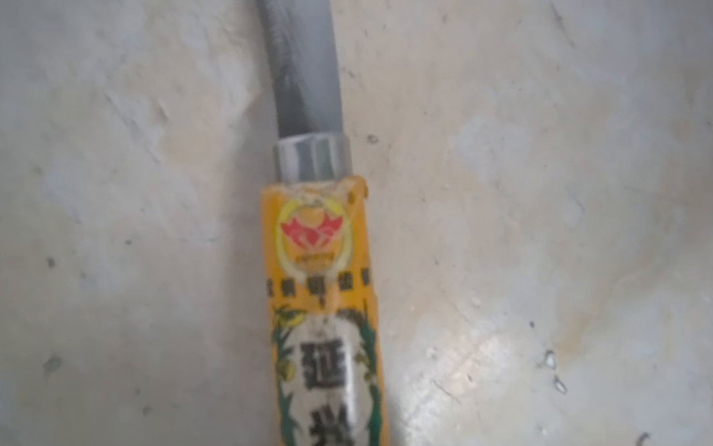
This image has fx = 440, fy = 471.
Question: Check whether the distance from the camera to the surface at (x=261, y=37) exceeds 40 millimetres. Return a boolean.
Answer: true

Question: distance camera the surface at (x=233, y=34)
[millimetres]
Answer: Somewhere near 88 millimetres.

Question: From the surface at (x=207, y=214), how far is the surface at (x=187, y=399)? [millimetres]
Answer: Approximately 37 millimetres.

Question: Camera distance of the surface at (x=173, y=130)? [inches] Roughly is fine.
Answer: Maybe 3 inches.

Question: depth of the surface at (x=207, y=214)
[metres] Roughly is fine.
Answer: Close to 0.09 metres.

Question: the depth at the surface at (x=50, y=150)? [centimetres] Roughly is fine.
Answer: Roughly 8 centimetres.

